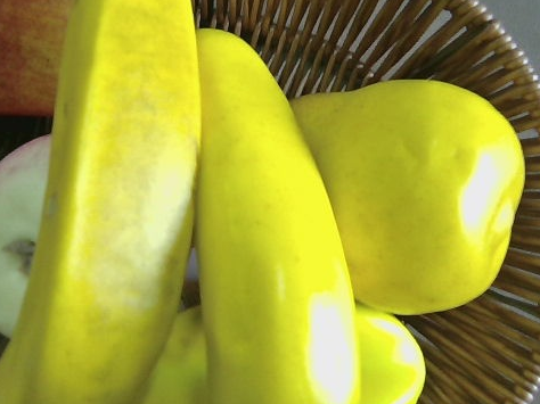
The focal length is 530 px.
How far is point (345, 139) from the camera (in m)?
0.164
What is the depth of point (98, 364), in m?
0.114
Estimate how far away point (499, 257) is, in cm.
16.6
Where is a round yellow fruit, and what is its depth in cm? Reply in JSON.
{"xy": [419, 158], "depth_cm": 15.0}
